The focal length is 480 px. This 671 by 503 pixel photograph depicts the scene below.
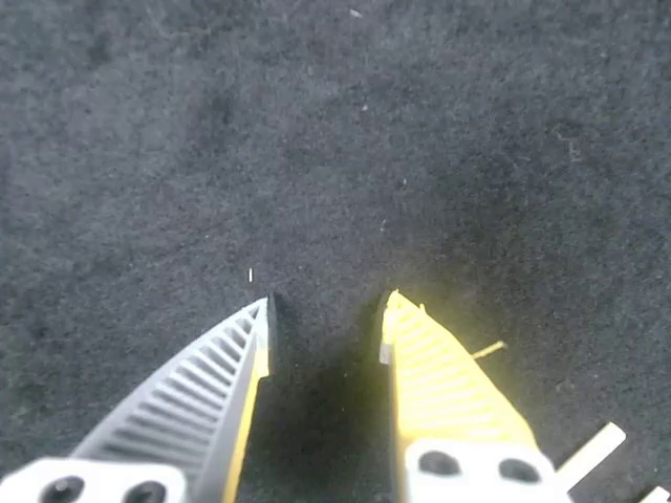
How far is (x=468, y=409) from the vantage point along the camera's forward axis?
8.4 cm

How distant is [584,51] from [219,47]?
8.8cm

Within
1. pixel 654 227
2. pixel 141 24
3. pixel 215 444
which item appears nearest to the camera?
pixel 215 444

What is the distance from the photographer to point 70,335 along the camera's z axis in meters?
0.121

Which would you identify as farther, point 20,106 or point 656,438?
point 656,438

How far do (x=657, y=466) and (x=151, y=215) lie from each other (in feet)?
0.562

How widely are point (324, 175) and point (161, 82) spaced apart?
43 millimetres

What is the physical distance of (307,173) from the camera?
4.60 inches

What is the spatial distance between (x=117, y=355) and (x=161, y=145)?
5.5 centimetres

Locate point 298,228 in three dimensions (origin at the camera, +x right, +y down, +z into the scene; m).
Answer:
(-0.007, -0.004, 0.120)

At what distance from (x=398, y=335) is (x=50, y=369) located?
0.291ft

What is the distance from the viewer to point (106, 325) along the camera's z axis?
12.1 cm

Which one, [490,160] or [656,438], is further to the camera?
[656,438]

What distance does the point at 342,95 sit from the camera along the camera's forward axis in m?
0.113

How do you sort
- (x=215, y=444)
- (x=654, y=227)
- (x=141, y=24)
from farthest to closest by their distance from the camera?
(x=654, y=227), (x=141, y=24), (x=215, y=444)

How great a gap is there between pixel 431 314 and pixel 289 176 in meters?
0.053

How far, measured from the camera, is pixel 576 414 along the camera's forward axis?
143mm

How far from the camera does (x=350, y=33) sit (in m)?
0.110

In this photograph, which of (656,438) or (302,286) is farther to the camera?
(656,438)

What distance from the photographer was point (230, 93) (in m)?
0.110

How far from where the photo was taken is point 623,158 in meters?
0.125

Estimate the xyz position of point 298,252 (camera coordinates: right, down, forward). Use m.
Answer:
(-0.007, 0.002, 0.121)

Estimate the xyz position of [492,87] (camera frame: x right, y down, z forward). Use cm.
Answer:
(4.1, -3.8, 11.7)
